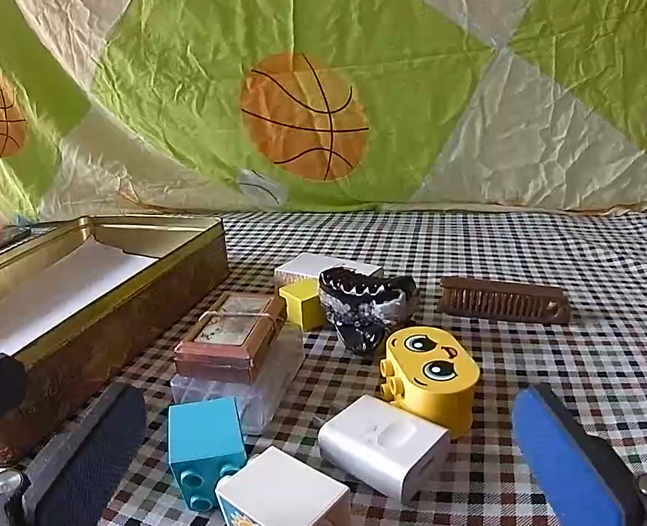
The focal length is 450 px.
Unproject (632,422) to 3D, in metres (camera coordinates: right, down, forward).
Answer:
(0.163, 0.085, 0.183)

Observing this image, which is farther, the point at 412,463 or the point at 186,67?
the point at 186,67

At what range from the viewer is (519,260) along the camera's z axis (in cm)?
39.6

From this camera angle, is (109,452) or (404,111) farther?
(404,111)

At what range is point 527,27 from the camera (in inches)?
16.97

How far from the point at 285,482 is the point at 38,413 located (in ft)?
0.49

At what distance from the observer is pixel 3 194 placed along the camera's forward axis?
0.60m

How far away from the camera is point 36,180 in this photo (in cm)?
58.5

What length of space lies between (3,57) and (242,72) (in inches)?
16.56

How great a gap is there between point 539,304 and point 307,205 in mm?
347

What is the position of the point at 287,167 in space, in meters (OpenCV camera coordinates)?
(-0.044, -0.116, 0.535)

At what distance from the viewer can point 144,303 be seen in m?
0.29

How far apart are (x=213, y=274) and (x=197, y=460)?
0.24 metres

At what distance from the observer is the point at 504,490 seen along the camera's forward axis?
161 millimetres

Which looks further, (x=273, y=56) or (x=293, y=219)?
(x=293, y=219)

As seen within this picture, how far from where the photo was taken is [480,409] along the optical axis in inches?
8.45

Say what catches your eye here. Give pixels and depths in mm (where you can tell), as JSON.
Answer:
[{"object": "white carton", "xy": [316, 265]}, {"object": "white sun block", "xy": [284, 511], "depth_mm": 131}, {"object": "copper box", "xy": [226, 336], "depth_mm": 219}, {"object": "blue block", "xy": [205, 442], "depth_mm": 165}, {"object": "white charger", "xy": [382, 445], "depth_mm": 172}, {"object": "open gold tin", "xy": [149, 231], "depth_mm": 435}]

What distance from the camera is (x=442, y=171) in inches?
20.18
